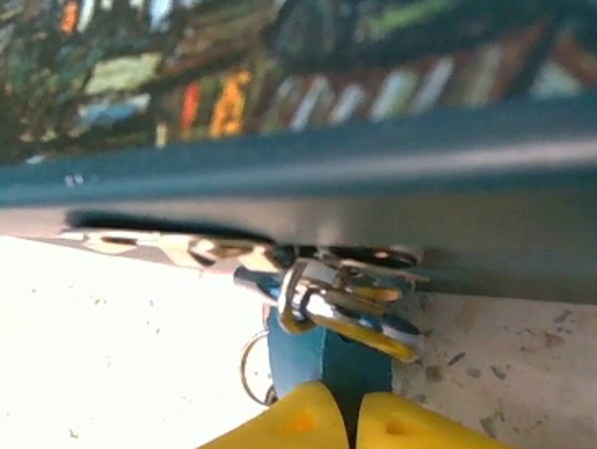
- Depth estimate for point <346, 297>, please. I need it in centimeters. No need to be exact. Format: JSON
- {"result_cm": 9}
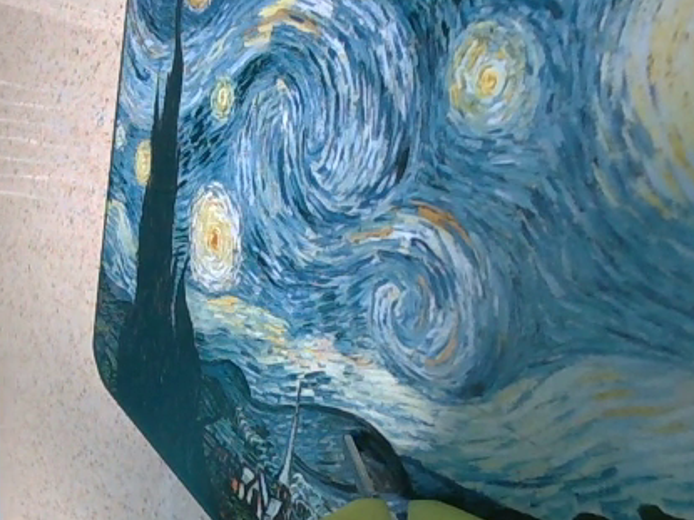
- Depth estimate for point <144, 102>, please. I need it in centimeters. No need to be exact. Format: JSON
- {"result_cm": 17}
